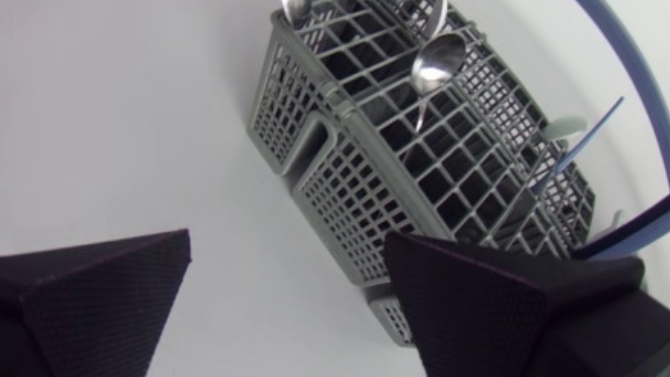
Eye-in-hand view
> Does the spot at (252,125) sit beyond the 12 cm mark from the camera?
yep
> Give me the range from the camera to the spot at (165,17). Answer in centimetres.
About 27.2 cm.
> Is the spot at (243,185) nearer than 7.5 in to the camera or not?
nope
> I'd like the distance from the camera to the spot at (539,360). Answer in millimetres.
Maybe 44 mm.
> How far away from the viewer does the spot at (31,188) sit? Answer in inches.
That's 7.1 in.
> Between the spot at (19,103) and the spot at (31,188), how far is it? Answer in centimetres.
Approximately 8.3 cm.
